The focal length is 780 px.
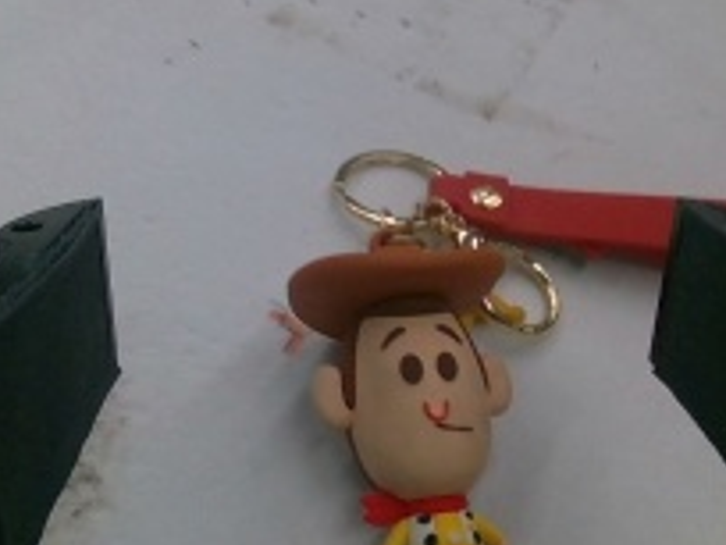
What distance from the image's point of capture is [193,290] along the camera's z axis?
0.164m

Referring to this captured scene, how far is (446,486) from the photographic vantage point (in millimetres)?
130

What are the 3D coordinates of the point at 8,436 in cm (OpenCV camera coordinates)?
(-3.4, 1.6, 7.3)

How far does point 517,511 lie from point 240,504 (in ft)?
0.167

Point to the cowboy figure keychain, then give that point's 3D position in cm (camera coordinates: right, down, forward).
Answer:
[418, 443], at (0.9, 2.8, 13.0)

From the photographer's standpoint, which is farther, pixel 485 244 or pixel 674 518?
pixel 485 244

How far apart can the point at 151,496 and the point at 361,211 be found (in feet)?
0.265

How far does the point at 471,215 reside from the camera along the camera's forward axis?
0.595 feet

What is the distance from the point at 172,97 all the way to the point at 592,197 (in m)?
0.110

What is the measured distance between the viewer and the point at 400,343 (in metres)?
0.137

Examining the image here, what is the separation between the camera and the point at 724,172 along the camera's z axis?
0.705 feet

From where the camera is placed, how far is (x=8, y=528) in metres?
0.073

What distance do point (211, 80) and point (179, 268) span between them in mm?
66

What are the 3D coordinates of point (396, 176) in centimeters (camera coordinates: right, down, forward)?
(0.8, -2.4, 19.5)

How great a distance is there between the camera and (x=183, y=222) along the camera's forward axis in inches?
6.88

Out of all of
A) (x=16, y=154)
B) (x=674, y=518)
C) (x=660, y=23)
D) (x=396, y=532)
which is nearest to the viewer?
(x=396, y=532)

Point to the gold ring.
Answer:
(382, 190)

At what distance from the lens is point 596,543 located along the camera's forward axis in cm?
14.4

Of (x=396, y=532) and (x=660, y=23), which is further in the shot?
(x=660, y=23)

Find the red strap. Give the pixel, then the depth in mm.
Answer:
(645, 229), 183 mm
